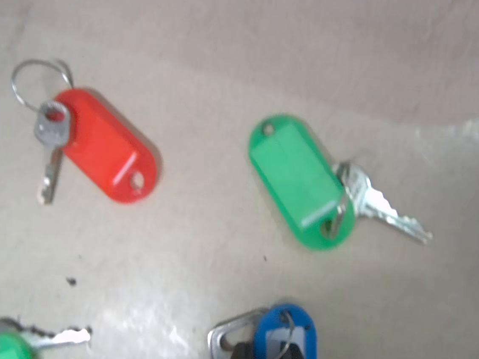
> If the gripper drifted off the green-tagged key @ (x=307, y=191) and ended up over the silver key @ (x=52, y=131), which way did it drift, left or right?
Left.
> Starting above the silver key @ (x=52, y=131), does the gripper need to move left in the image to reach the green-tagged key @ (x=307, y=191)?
No.
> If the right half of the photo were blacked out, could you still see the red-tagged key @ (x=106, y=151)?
Yes.
